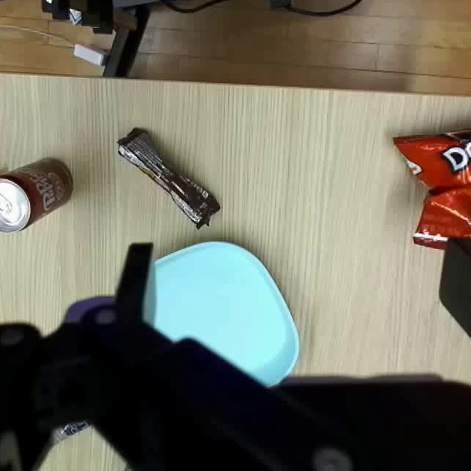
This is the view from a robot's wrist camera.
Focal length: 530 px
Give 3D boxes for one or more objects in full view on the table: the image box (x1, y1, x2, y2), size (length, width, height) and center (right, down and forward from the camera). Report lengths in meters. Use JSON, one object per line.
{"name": "black snack bar", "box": [118, 128, 220, 228], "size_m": [0.123, 0.032, 0.032], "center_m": [-0.069, -0.062, 0.558]}

